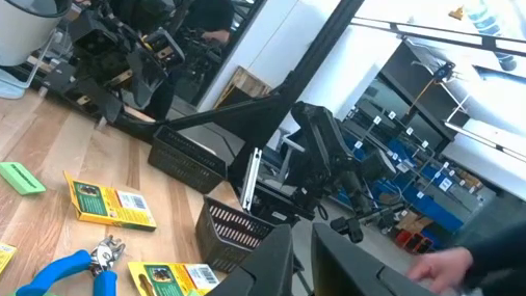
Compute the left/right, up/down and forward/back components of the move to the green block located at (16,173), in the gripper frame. Move 29.1 centimetres left, 6.5 centimetres down and 24.5 centimetres forward.
